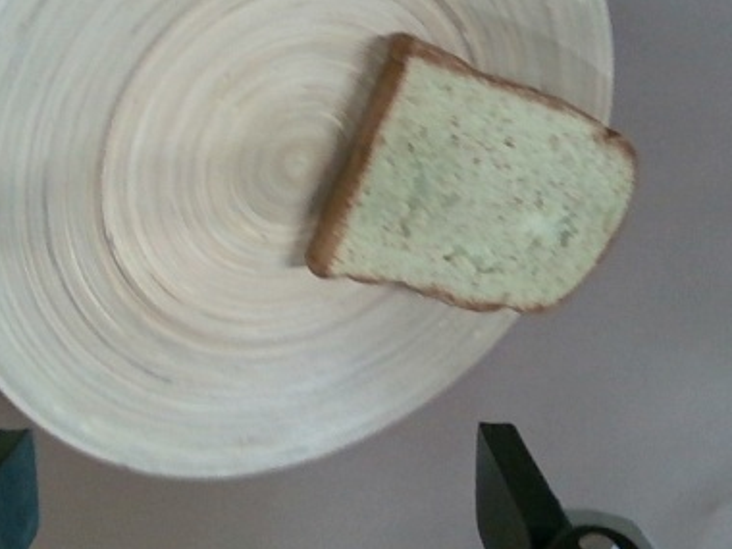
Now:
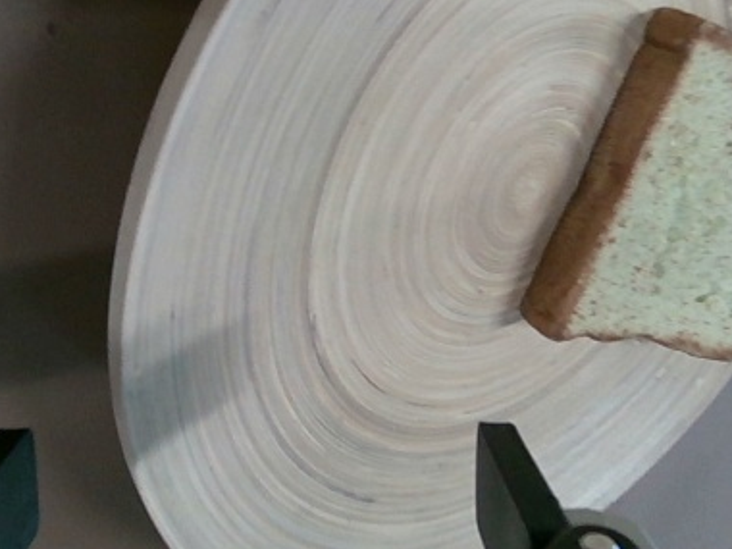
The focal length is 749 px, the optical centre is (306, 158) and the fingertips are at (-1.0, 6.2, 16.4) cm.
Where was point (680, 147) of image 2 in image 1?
[410, 136]
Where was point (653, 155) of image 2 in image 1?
[386, 140]
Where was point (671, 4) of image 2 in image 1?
[408, 30]
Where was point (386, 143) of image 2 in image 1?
[159, 116]
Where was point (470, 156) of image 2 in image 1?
[238, 132]
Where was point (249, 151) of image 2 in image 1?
[31, 109]
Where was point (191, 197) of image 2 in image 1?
out of view
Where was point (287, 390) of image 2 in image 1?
[89, 283]
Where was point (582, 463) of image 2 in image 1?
[371, 386]
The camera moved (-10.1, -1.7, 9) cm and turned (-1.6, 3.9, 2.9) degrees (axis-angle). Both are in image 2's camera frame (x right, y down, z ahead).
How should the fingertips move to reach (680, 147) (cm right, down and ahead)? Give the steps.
In image 1: (410, 136)
Lens distortion: small
Corrected for the turn = (410, 136) rotated by (1.6, -3.9, -2.9) degrees = (357, 111)
Shift in x = 357 - 680 = -323 px
Pixels from centre = 357 - 306 = 51 px
Depth = (focal length * move right - pixels from centre * move ahead) / shift = (749 * (-10.1) - 51 * 9) / (-323) = (-7564.9 - 459) / (-323) = -8023.9 / (-323) = 24.8 cm
Right of the camera = (x - centre x) * depth / focal length = (680 - 306) * 24.8 / 749 = 12.4 cm
Down from the camera = (y - centre y) * depth / focal length = (147 - 158) * 24.8 / 749 = -0.4 cm
From the fingertips = (right, down, depth) - fingertips = (12.4, -0.4, 24.8) - (-1.0, 6.2, 16.4) = (13.4, -6.6, 8.4) cm
Between the fingers? no
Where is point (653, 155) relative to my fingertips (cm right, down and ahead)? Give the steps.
In image 1: (386, 140)
Lens distortion: small
Corrected for the turn = (386, 140) rotated by (1.6, -3.9, -2.9) degrees = (333, 116)
Shift in x = 333 - 653 = -320 px
Pixels from centre = 333 - 306 = 27 px
Depth = (focal length * move right - pixels from centre * move ahead) / shift = (749 * (-10.1) - 27 * 9) / (-320) = (-7564.9 - 243) / (-320) = -7807.9 / (-320) = 24.4 cm
Right of the camera = (x - centre x) * depth / focal length = (653 - 306) * 24.4 / 749 = 11.3 cm
Down from the camera = (y - centre y) * depth / focal length = (155 - 158) * 24.4 / 749 = -0.1 cm
From the fingertips = (right, down, depth) - fingertips = (11.3, -0.1, 24.4) - (-1.0, 6.2, 16.4) = (12.3, -6.3, 8.0) cm
Between the fingers? no
